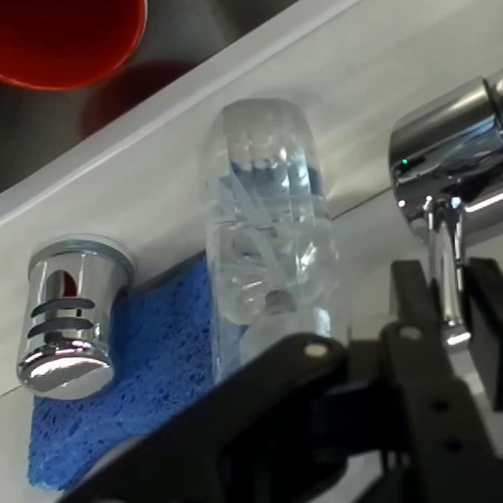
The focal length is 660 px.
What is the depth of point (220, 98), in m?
0.247
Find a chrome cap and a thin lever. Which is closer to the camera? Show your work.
Chrome cap: at (74, 314), depth ≈ 26.5 cm
Thin lever: at (446, 255), depth ≈ 17.2 cm
Comparison: 17.2 < 26.5
Answer: thin lever
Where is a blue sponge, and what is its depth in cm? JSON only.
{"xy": [144, 378], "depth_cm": 27.1}
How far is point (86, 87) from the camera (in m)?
0.307
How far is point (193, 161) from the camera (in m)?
0.267
